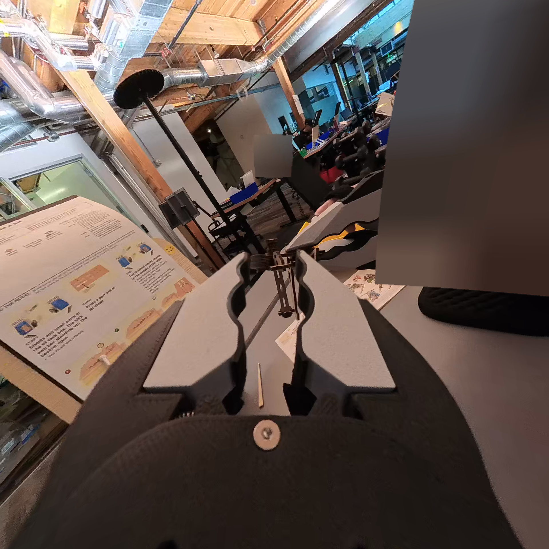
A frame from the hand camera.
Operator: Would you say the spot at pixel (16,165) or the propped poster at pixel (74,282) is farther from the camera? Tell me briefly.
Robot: The spot at pixel (16,165), I'd say.
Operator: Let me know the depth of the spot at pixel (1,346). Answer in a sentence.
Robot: The depth is 34 cm.
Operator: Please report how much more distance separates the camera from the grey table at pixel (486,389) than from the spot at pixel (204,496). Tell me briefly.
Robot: Estimated 24 cm.
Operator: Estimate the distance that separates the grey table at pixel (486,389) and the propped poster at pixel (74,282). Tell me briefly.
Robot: Best guess: 65 cm.
